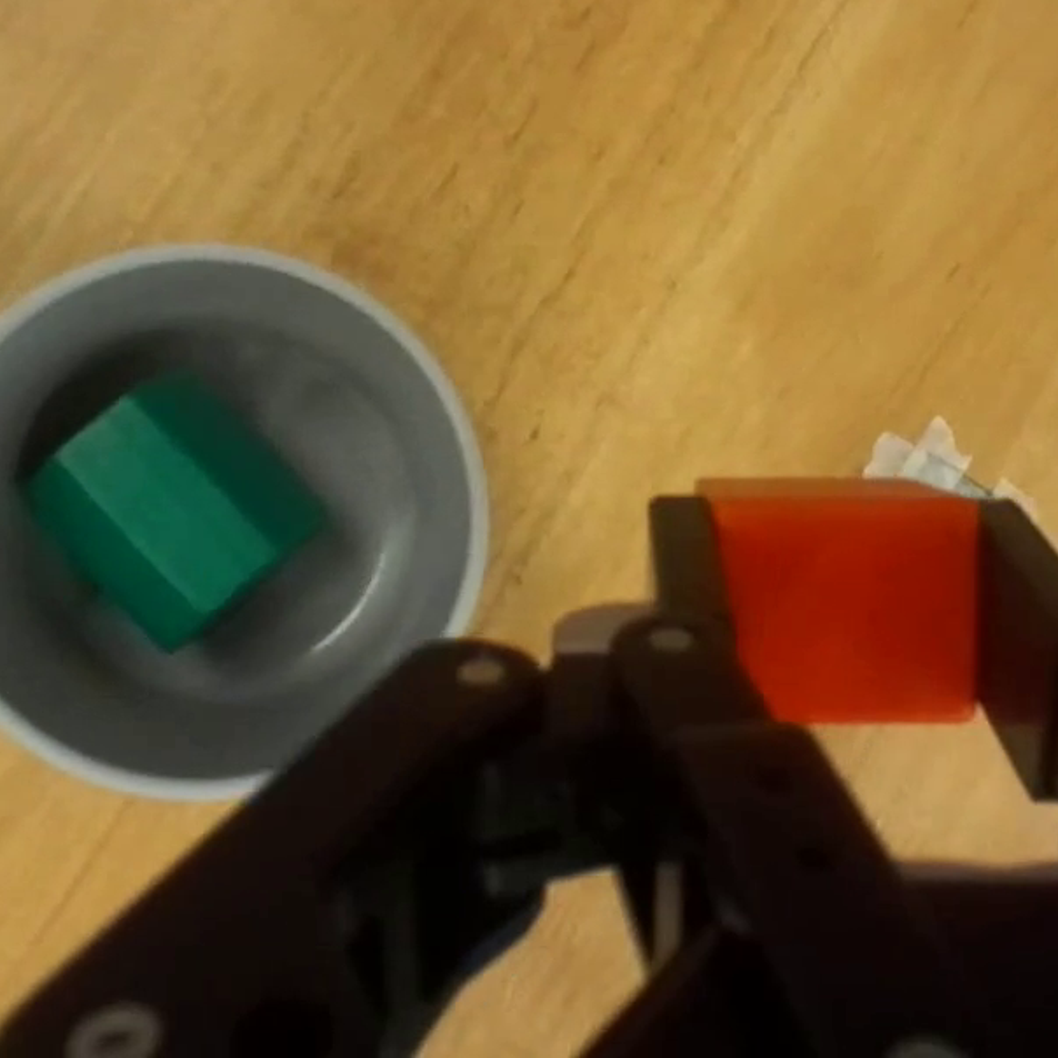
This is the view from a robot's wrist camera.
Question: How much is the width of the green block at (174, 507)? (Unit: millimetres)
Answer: I'd estimate 37 millimetres.

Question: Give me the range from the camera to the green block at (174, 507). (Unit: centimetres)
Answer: Approximately 21.7 centimetres.

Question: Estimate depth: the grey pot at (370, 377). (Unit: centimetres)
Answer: Roughly 23.9 centimetres from the viewpoint.

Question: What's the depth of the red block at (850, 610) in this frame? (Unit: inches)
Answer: About 6.3 inches.

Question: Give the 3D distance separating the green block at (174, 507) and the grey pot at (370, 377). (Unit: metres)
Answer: It comes to 0.043 metres.

